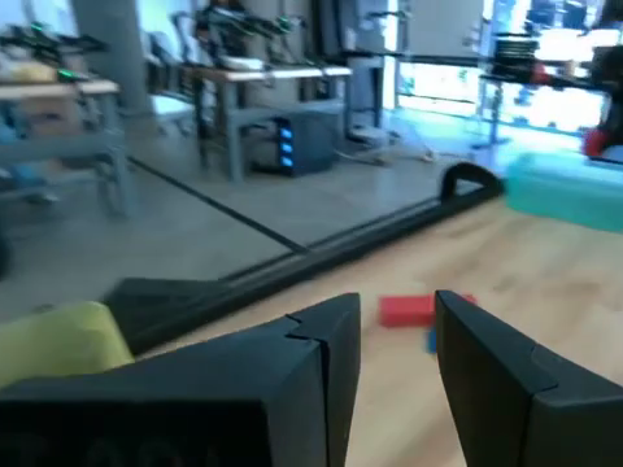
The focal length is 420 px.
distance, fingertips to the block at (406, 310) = 11 inches
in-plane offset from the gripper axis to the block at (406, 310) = 1 inch to the right, 5 inches down
